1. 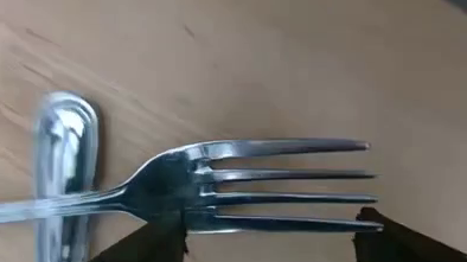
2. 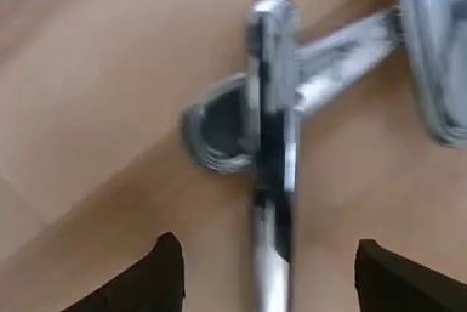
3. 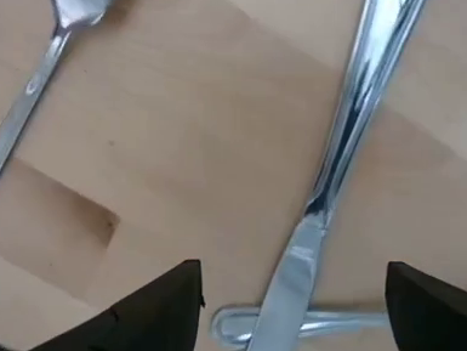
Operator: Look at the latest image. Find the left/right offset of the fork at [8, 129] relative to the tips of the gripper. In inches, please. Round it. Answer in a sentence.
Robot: To be in line with the fork at [8, 129], the fingertips should slide 4 inches left.
